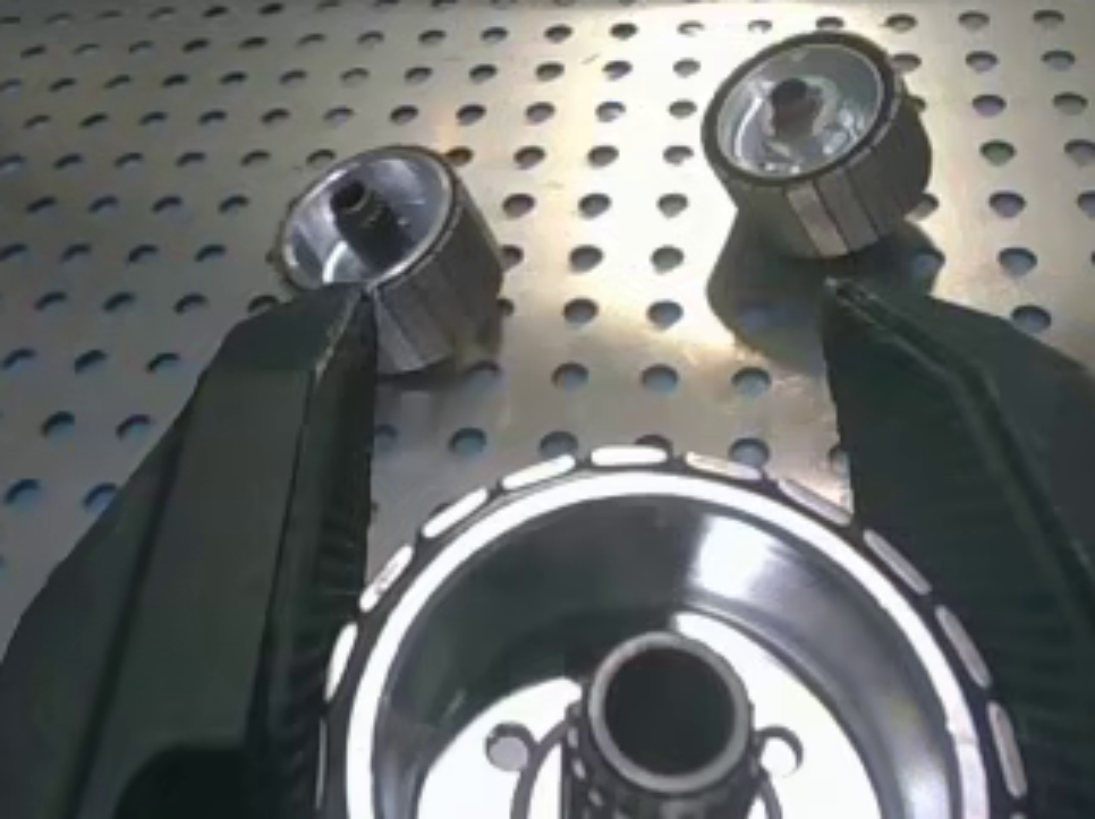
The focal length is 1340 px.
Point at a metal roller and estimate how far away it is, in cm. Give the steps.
Position in the image: (814, 130)
Edges: (762, 52), (880, 239)
Apparent size = sqrt((880 - 762)**2 + (239 - 52)**2) = 221 px
Real size ~ 3.9 cm
Depth = focal length * real size / apparent size = 1340 * 3.9 / 221 = 23.6 cm
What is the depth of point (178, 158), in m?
0.29
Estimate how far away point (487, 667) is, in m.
0.07
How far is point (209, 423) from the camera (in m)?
0.08
